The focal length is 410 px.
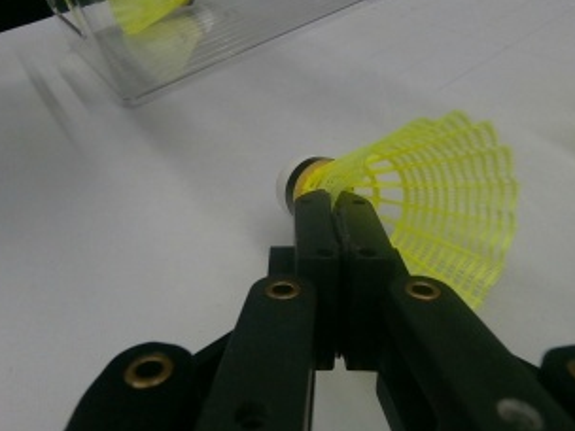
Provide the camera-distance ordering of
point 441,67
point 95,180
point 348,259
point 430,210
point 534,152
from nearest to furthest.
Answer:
point 348,259, point 430,210, point 534,152, point 95,180, point 441,67

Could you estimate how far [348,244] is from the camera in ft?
0.28

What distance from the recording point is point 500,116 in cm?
21.3

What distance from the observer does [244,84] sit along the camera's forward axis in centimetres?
27.2

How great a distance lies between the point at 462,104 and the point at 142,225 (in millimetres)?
180

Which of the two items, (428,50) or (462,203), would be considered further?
(428,50)

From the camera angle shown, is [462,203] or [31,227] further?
[31,227]

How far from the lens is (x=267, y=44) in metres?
0.31

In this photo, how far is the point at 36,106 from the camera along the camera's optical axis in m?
0.29

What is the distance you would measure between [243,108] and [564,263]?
0.18m

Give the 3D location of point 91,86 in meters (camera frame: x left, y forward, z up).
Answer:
(0.142, 0.300, 0.094)

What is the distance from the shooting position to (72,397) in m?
0.14

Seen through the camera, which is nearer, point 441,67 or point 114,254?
point 114,254

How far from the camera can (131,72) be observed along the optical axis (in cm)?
29.5

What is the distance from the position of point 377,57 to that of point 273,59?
7.2 centimetres

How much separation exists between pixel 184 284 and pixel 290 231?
0.160 feet

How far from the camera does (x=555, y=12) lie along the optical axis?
28.9 cm

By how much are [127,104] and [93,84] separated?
0.165 ft

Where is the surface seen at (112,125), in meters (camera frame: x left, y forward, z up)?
(0.109, 0.258, 0.056)

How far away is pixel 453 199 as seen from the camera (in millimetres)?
162

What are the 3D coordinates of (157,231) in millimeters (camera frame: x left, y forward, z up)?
(59, 188, -7)

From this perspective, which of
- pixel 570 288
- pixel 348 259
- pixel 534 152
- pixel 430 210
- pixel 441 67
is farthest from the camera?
pixel 441 67

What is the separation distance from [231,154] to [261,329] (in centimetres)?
16.7
